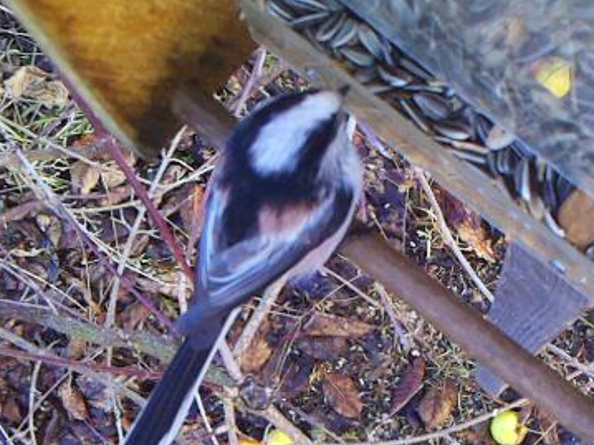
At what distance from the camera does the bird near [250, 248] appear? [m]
0.401 m.
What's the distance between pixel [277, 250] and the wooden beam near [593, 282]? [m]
0.100 m.
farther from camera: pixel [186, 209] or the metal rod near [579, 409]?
Pixel [186, 209].
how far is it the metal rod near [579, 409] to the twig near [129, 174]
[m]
0.169 m.
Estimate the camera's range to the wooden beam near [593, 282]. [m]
0.362 m.
